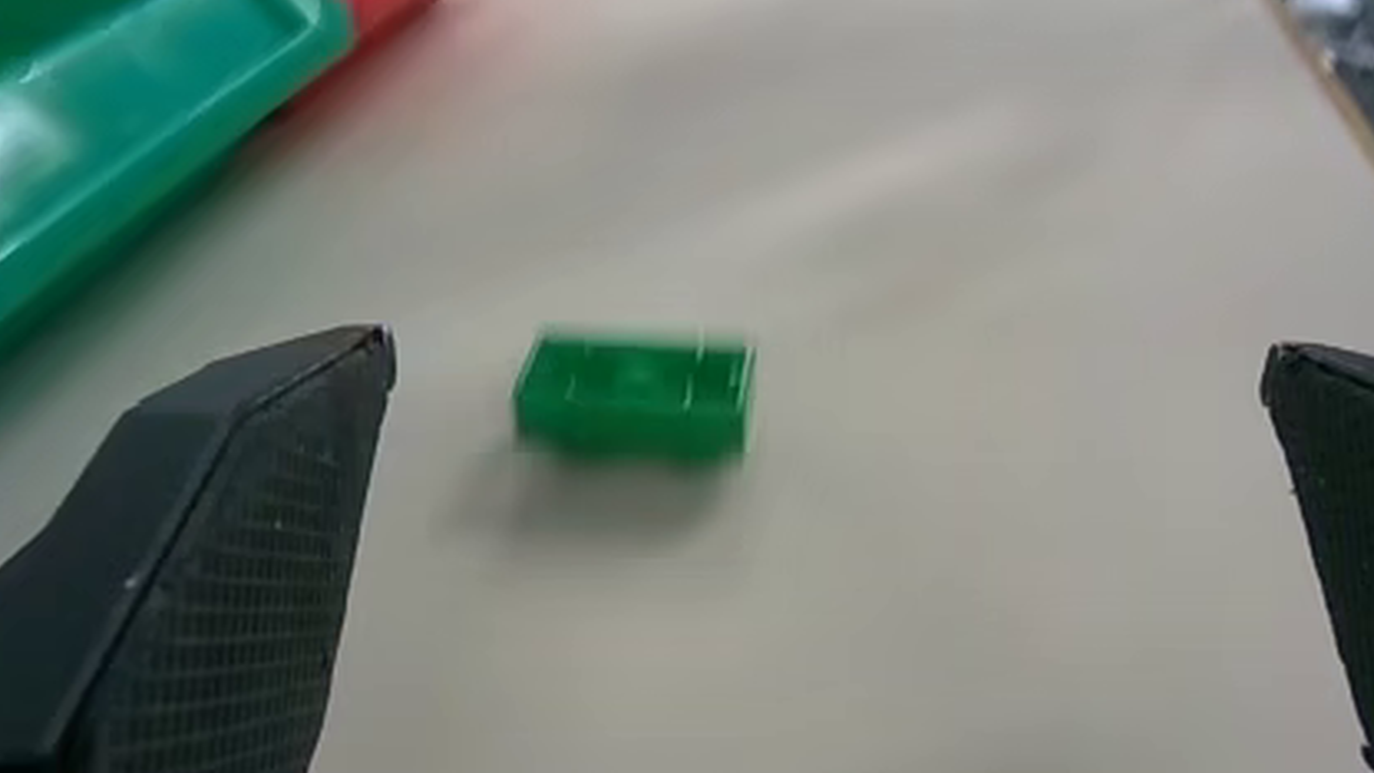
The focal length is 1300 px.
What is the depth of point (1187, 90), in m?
0.314
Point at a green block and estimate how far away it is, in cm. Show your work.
Pixel: (592, 394)
Endpoints: (516, 391), (747, 404)
Apparent span = √((747 - 516)² + (404 - 391)²) = 231 px
Actual span ≈ 3.3 cm
Distance from the camera = focal length × actual span / apparent span = 1300 × 3.3 / 231 = 18.6 cm
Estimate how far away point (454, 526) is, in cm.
17.8
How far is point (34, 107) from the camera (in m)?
0.198
